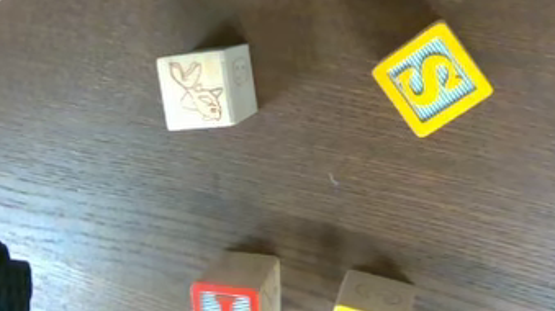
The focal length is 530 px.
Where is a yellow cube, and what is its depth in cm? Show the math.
Pixel: (433, 81)
Edge pixels: (405, 44), (457, 115)
Size in the image = sqrt((457 - 405)^2 + (115 - 44)^2) = 88 px
Actual size ≈ 3.0 cm
Depth = focal length * actual size / size in the image = 530 * 3.0 / 88 = 18.1 cm
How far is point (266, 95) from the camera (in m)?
0.234
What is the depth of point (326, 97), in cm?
22.6
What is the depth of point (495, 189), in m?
0.212
